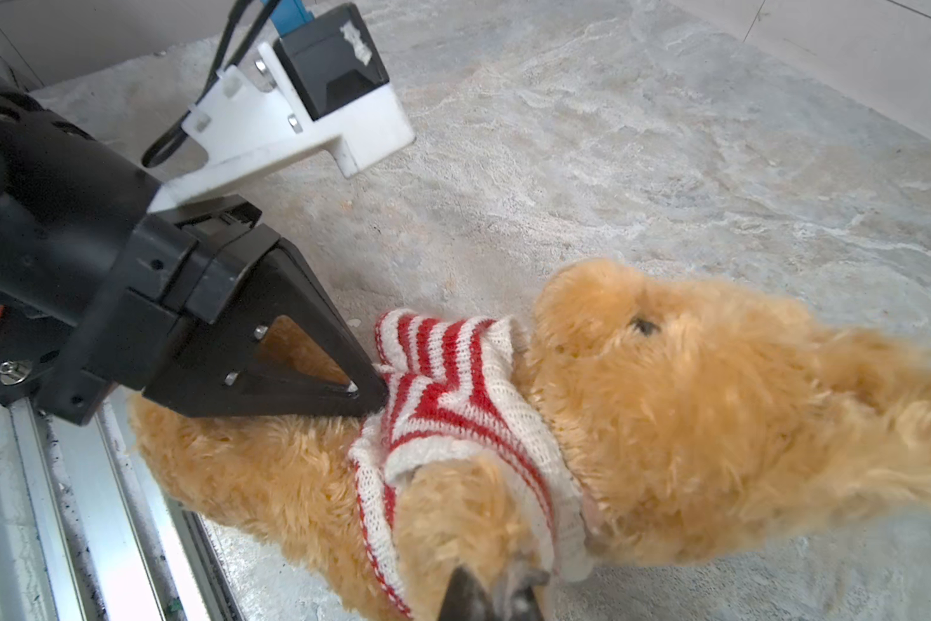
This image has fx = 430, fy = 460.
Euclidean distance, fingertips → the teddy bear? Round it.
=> approx. 9 cm
